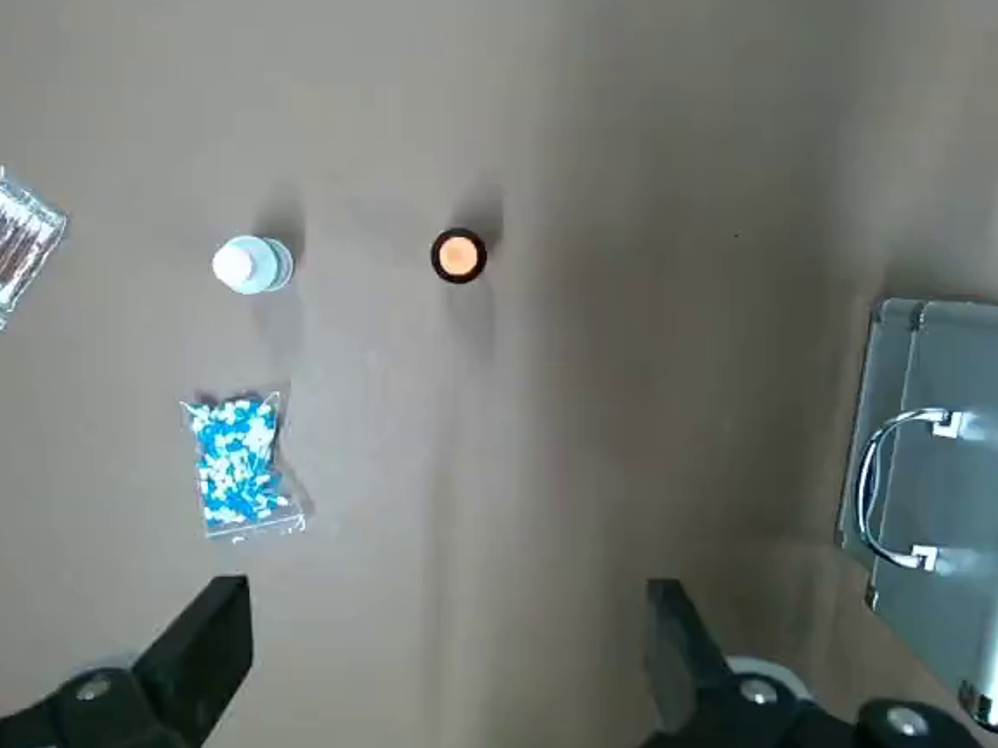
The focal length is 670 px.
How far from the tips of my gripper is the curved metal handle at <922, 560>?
About 43.7cm.
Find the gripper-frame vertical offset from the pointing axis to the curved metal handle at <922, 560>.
Down 11.7cm.
